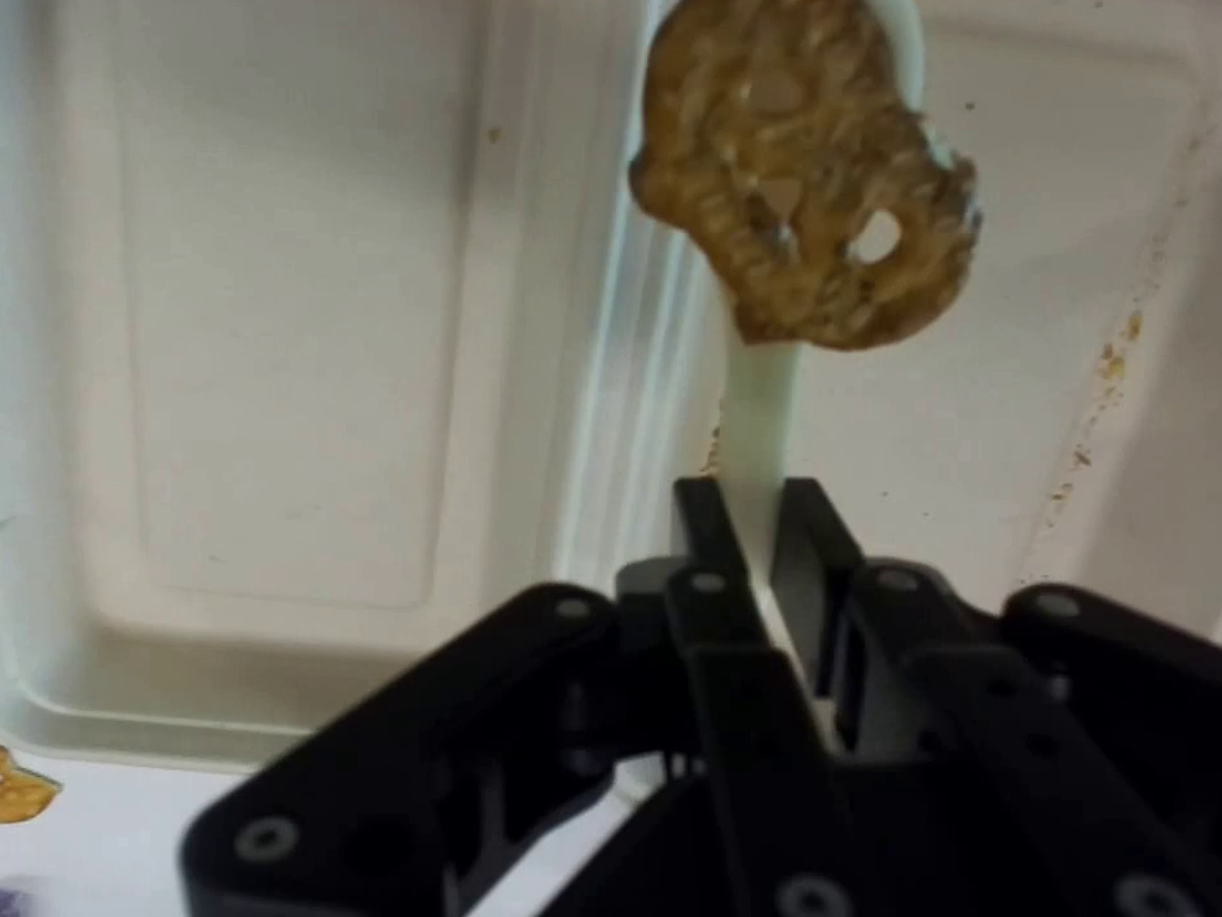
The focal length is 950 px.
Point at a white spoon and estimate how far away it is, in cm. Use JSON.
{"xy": [759, 425], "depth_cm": 16.3}
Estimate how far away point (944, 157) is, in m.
0.136
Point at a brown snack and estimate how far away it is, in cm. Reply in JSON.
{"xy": [822, 152], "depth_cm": 13.5}
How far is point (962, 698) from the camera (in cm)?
9.6
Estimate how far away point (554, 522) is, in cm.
24.7
